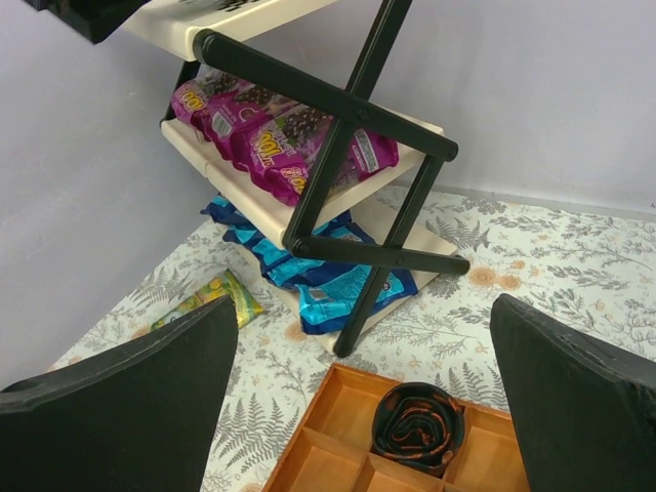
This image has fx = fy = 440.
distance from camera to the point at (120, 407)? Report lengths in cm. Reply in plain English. The point at (120, 407) lies at roughly 8.3cm from the camera.
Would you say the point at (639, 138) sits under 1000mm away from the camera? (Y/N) Y.
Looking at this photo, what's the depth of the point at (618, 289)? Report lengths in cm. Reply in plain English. The range from the camera to the point at (618, 289) is 56.2cm.
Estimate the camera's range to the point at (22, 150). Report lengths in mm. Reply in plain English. The point at (22, 150) has a depth from the camera of 721mm.
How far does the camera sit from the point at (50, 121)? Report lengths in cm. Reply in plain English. From the viewpoint of this photo, the point at (50, 121) is 74.5cm away.
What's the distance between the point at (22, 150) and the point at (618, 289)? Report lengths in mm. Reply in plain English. A string stretched from the point at (22, 150) to the point at (618, 289) would measure 900mm.
